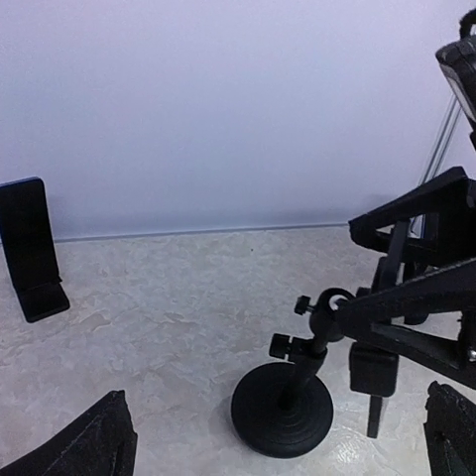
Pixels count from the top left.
What is the forward (approach-axis) distance from the jaw tips to the black phone @ <19, 200> in cm?
27.6 cm

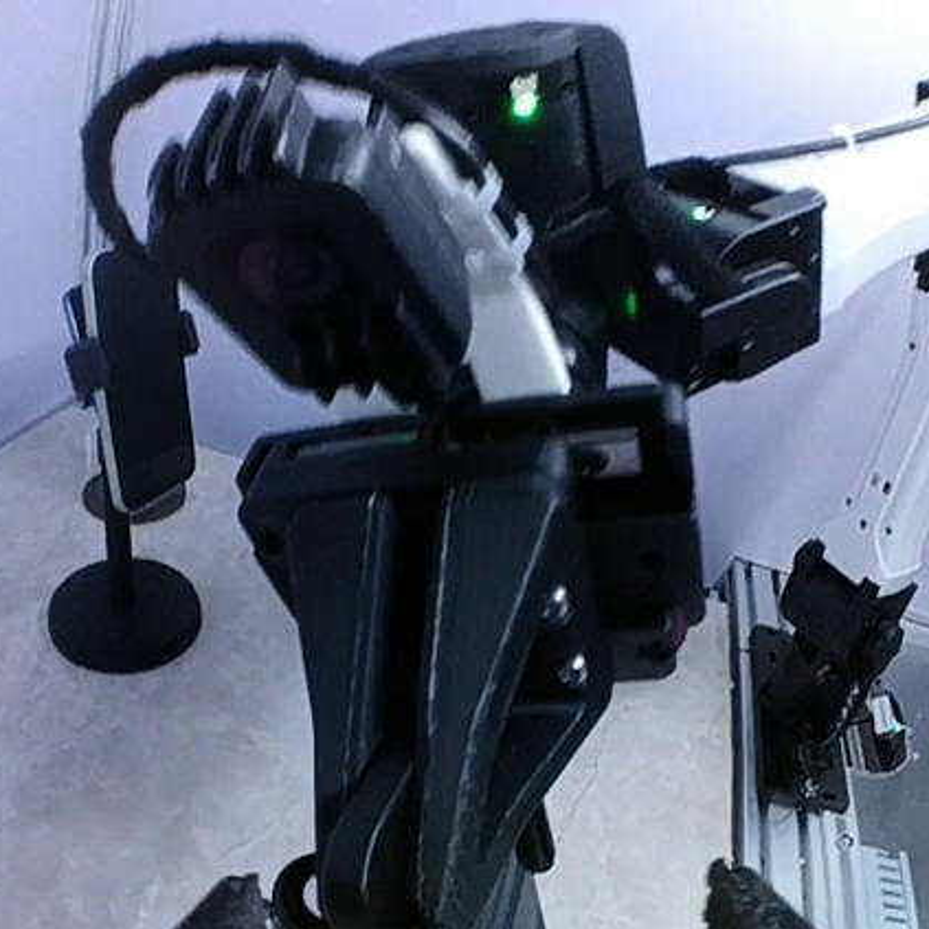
What is the forward (approach-axis) distance from the jaw tips to the phone @ <132, 301> in cm?
33.0 cm

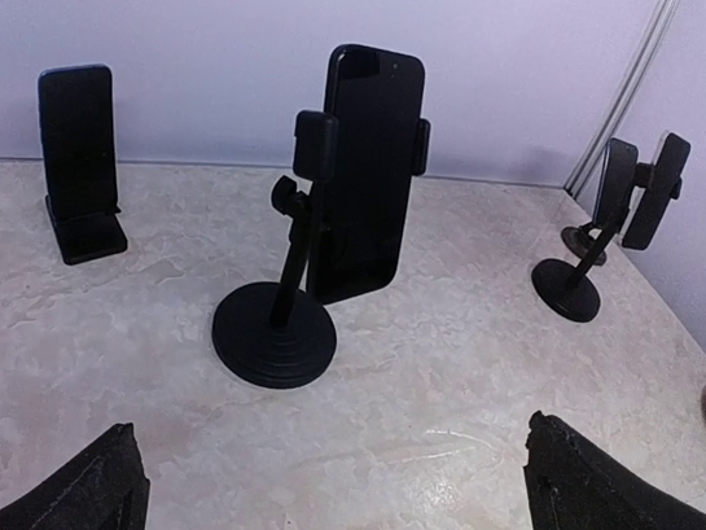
What is the forward (approach-axis) distance from the jaw tips to the black phone @ <375, 84> in cm?
18.3 cm

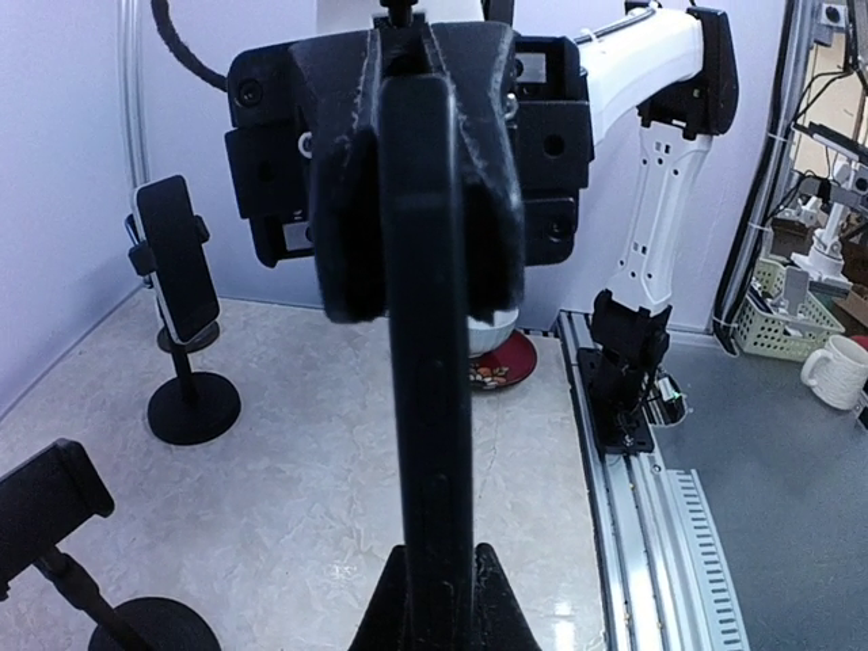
What is the forward (approach-axis) distance from the jaw tips to the phone @ <167, 224> in cm?
30.8 cm

